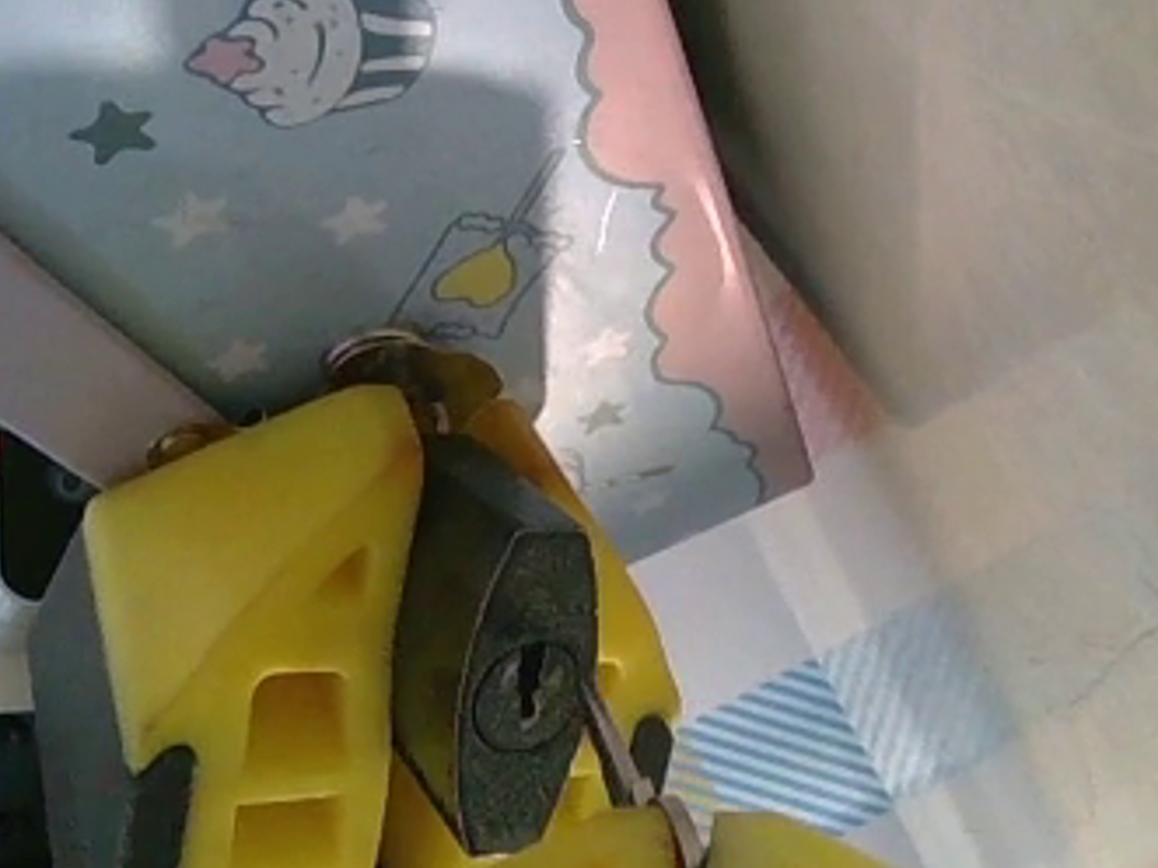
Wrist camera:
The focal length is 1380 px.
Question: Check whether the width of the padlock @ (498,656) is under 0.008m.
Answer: nope

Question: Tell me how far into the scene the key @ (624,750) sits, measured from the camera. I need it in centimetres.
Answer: I'd say 14.7cm.

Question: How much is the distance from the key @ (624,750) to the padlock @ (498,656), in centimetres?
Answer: Straight line: 2.3cm.

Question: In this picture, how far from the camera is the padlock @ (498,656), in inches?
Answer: 5.2in.

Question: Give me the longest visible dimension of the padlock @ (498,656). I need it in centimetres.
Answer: About 3.8cm.

